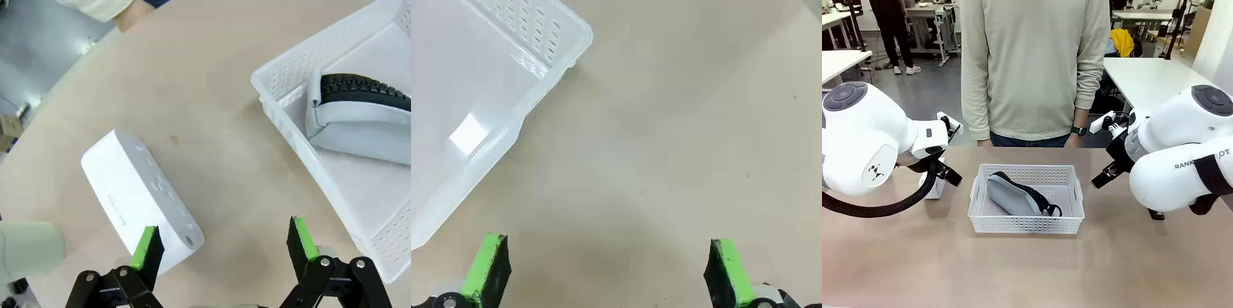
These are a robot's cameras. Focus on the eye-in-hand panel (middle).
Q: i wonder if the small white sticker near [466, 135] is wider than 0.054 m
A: No
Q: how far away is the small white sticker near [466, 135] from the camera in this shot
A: 257 mm
